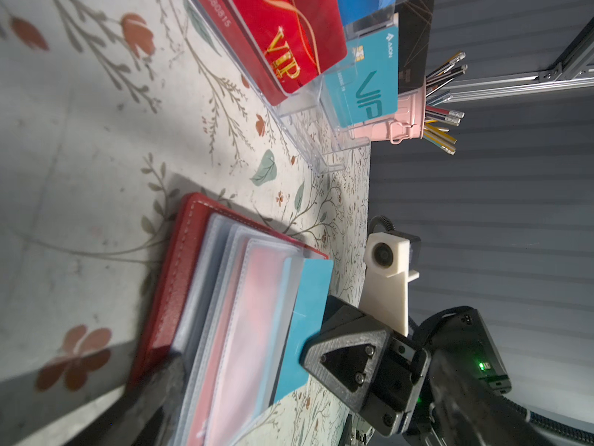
**Question:** Tell me how far into the scene the point at [96, 377] sits, measured from the camera. A rough figure will do.
**Answer:** The z-distance from the camera to the point at [96, 377] is 8 cm.

**Question:** How far away from the viewer does the point at [452, 151] sit? A rough figure will do.
**Answer:** The range from the camera to the point at [452, 151] is 41 cm.

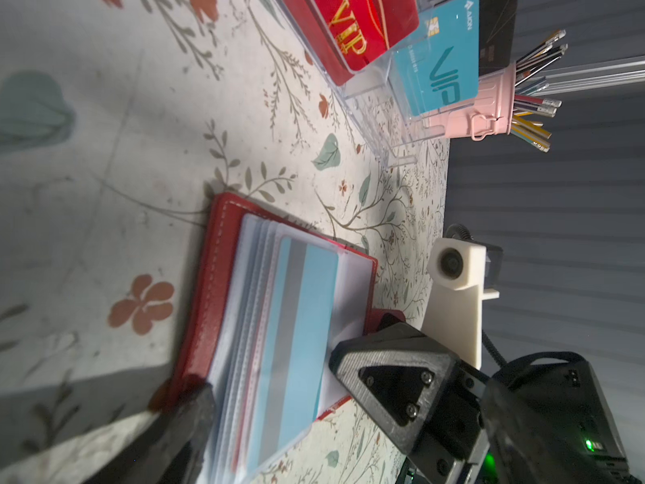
**Question:** Tell me how far into the scene the point at [326, 422] sits, measured from the camera. A rough figure will do.
**Answer:** The z-distance from the camera to the point at [326, 422] is 19 cm.

**Question:** How far away from the viewer does the point at [249, 465] sit? A rough figure will do.
**Answer:** The range from the camera to the point at [249, 465] is 11 cm.

